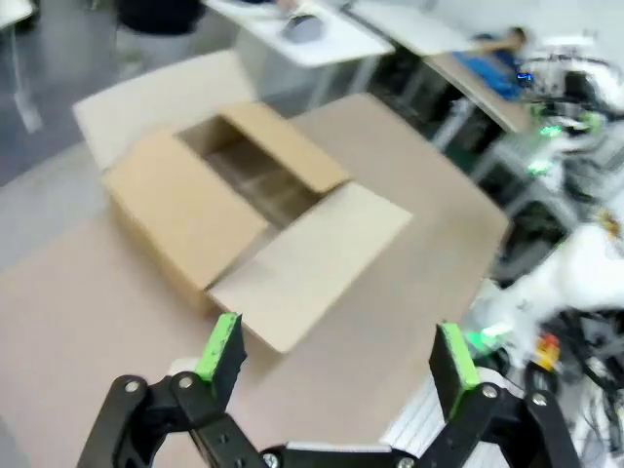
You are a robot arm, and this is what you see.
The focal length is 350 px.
Query: Which one is less deep in the scene, the surface at (36, 382) or the surface at (509, 114)?
Result: The surface at (36, 382)
Query: I want to know how far the surface at (372, 95) is from the camera. Use mm.
Result: Approximately 2667 mm
Query: Which is nearer to the camera, would you say: the surface at (56, 412) or the surface at (340, 45)?
Result: The surface at (56, 412)
